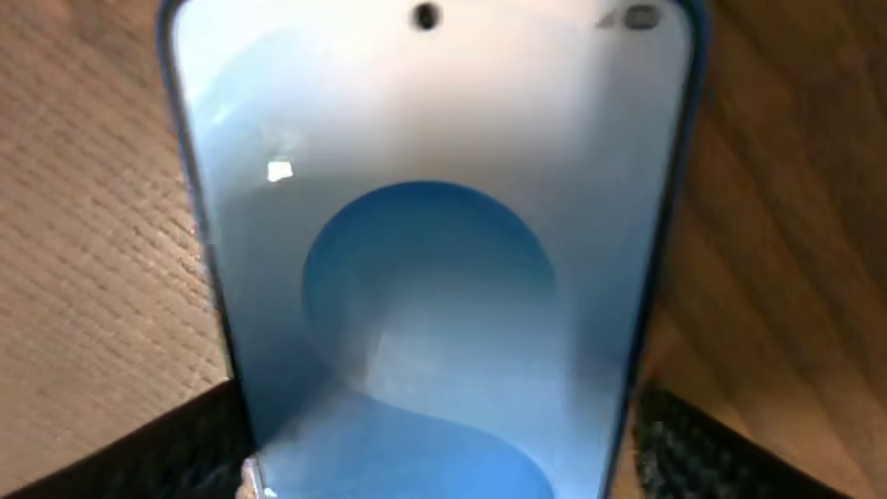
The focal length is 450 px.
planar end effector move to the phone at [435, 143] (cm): left 0.1, then up 5.5
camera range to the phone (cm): 7.5
